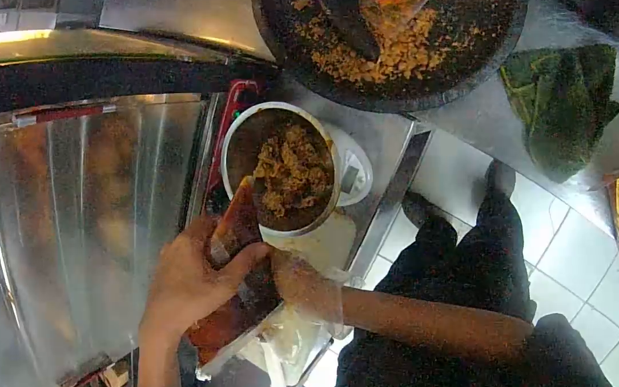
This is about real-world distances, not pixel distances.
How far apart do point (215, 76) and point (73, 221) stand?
0.843 feet

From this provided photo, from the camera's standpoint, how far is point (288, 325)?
61.4 centimetres

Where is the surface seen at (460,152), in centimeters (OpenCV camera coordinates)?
(59.9, -17.6, 130.5)

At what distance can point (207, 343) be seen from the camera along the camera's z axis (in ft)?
1.098

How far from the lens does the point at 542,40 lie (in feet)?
1.163

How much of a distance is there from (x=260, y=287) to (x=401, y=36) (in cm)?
34.0

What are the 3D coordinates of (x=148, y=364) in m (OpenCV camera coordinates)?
(-0.155, 0.162, 0.284)

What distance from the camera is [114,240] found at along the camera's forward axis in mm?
421

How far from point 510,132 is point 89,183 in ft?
1.756

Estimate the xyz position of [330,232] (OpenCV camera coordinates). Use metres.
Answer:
(0.034, 0.061, 0.553)

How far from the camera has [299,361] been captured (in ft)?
1.996

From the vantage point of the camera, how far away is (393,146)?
123.4cm

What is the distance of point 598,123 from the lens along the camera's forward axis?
13.20 inches

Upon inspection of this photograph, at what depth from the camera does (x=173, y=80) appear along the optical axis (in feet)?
1.260

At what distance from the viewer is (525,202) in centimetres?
109.0

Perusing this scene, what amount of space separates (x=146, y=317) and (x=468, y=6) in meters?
0.496
